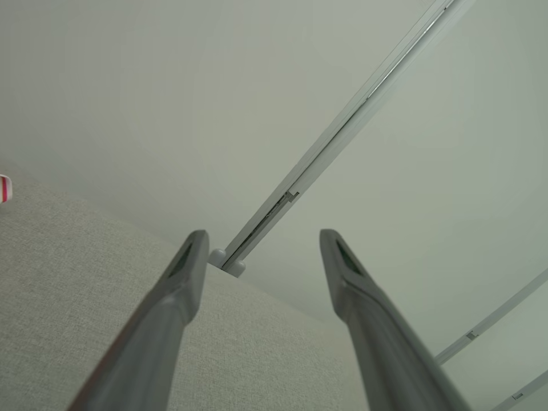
Operator: Estimate the camera's range to pixel [141, 332].
a) 0.139 m
b) 0.065 m
Robot: b
Operator: How far away does pixel [208, 131] sit from the point where this was shot?
a) 0.152 m
b) 0.660 m
c) 0.316 m
d) 1.376 m
Robot: b
Operator: Relative to the camera, is pixel [122, 360] nearer than pixel [539, 336]?
a) No
b) Yes
Robot: b
Operator: Between pixel [208, 131] and pixel [241, 210], how far is it?
a) 0.144 m
b) 0.223 m
Robot: b
Operator: Figure out whether pixel [111, 86] or pixel [241, 210] is nearer the camera.
a) pixel [111, 86]
b) pixel [241, 210]
Robot: a
Operator: camera to pixel [55, 242] distance pls
a) 0.396 m
b) 0.282 m
Robot: b
